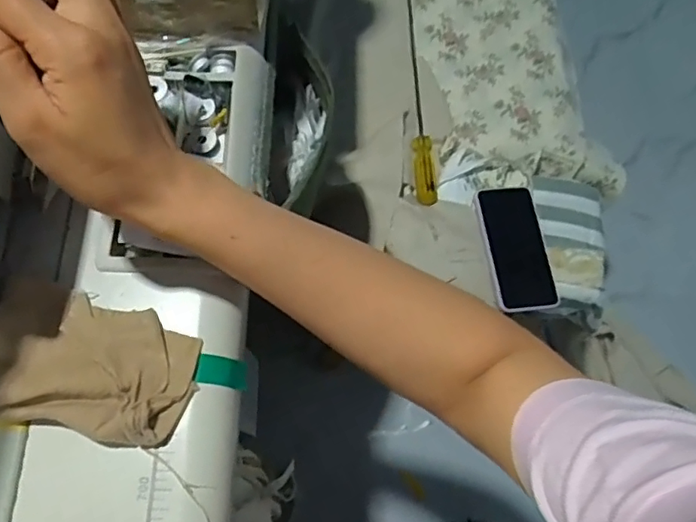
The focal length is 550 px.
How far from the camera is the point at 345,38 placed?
2.757ft

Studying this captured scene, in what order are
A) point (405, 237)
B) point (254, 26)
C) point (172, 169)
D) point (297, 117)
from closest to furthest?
point (172, 169), point (254, 26), point (297, 117), point (405, 237)

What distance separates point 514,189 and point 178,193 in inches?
21.65

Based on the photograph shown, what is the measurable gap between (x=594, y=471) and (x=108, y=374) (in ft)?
0.806

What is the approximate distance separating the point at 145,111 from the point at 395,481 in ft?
2.938

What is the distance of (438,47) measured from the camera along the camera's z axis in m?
0.852

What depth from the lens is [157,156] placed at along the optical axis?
0.894 ft

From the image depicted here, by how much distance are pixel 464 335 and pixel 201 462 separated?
16.8 cm

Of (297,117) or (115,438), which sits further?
(297,117)

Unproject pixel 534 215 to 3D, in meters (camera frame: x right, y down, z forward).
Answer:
(0.235, -0.058, 0.728)

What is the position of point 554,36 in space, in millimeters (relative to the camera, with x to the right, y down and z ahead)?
(304, -333, 863)

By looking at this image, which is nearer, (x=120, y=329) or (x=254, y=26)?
(x=120, y=329)

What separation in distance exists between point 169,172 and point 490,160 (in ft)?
1.935

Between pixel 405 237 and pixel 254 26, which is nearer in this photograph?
pixel 254 26

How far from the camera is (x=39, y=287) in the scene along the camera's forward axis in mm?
330

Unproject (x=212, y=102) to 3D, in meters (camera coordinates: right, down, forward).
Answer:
(-0.098, -0.113, 0.393)

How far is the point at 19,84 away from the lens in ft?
0.770

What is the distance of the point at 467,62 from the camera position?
0.845 meters

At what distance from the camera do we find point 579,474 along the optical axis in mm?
240

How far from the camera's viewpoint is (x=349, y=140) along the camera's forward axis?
0.777 metres

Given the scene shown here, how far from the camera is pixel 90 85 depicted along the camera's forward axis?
0.239 meters

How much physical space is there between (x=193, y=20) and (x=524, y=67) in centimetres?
59.4

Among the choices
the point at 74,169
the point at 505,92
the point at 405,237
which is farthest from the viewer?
the point at 505,92
